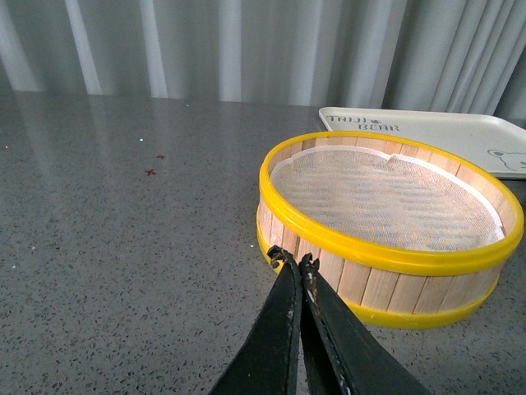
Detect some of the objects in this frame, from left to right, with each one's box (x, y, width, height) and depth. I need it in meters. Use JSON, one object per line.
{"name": "yellow rimmed wooden bowl", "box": [256, 132, 268, 196], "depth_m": 0.217}
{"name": "white tray", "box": [319, 107, 207, 72], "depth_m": 0.580}

